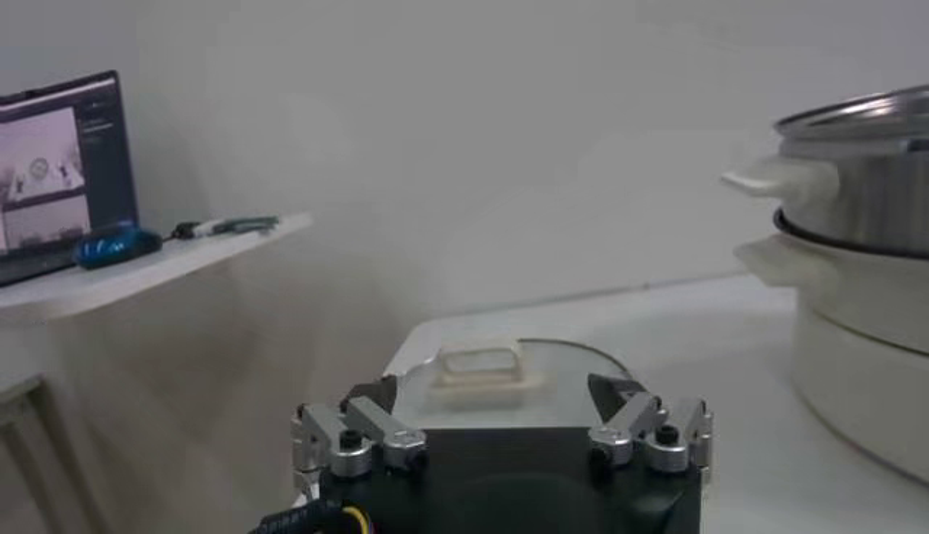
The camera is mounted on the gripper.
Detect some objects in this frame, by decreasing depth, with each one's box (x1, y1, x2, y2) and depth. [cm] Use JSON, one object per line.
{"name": "laptop", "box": [0, 71, 138, 286], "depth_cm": 66.5}
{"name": "blue computer mouse", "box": [74, 226, 163, 270], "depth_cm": 47.0}

